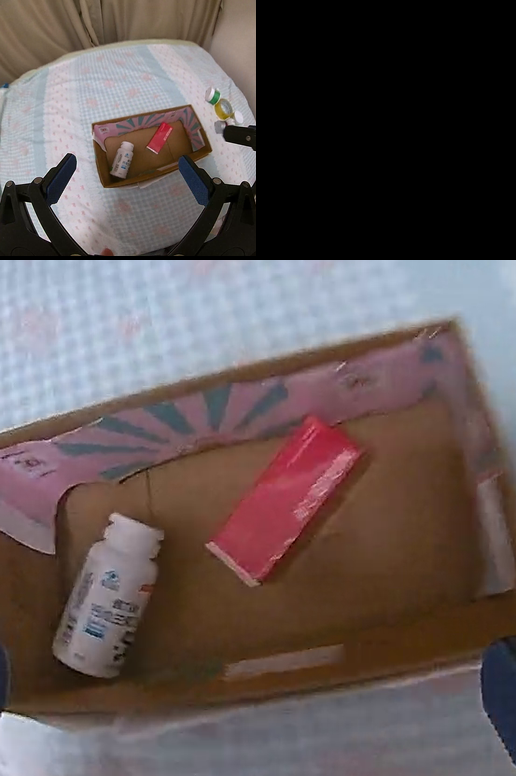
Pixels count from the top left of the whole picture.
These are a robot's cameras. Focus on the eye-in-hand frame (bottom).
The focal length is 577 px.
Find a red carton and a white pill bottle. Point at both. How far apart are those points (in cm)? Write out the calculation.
Red carton: at (286, 500), depth: about 33.9 cm
White pill bottle: at (108, 597), depth: about 35.7 cm
Gap across the image: about 12.8 cm
Depth gap = 35.7 - 33.9 = 1.8 cm
Distance = sqrt(gap across the image^2 + depth gap^2) = sqrt(12.8^2 + 1.8^2) = 12.9 cm
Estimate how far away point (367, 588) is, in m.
0.35
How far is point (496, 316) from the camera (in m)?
0.36
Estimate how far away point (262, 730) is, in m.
0.35
